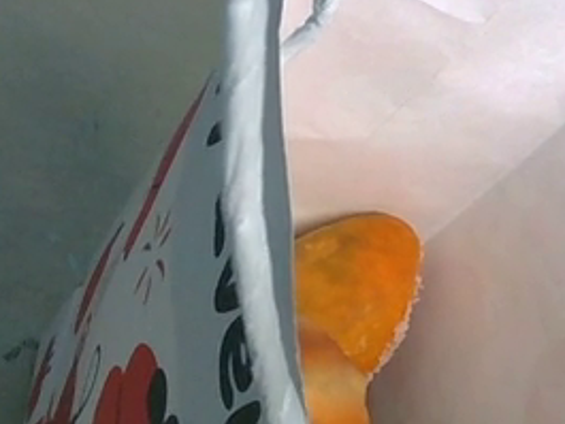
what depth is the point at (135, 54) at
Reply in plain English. The point at (135, 54) is at a depth of 49.4 cm.
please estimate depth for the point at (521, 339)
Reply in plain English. From where the picture was taken, the point at (521, 339) is about 25.9 cm away.
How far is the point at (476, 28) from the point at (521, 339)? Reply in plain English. Going straight from the point at (476, 28) to the point at (521, 339) covers 10.0 cm.
